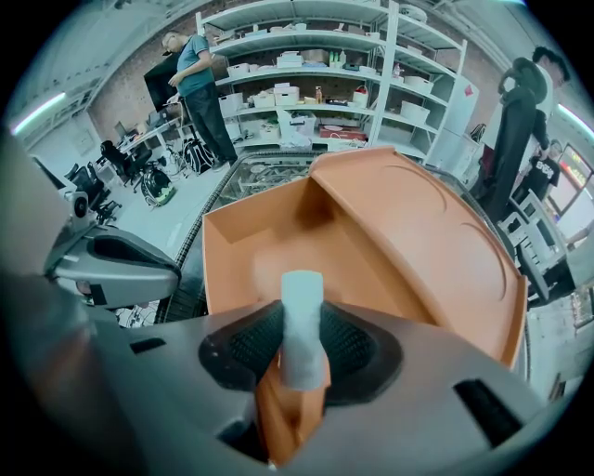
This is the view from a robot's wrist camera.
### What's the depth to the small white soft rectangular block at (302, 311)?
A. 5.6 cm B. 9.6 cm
B

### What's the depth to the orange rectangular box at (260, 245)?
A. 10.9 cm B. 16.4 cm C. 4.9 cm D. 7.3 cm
B

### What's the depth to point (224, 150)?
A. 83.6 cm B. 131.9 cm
B

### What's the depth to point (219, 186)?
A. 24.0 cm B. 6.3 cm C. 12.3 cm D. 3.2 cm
A

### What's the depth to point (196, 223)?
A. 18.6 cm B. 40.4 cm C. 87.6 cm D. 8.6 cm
A

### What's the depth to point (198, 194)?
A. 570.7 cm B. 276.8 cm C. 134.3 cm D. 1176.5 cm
C

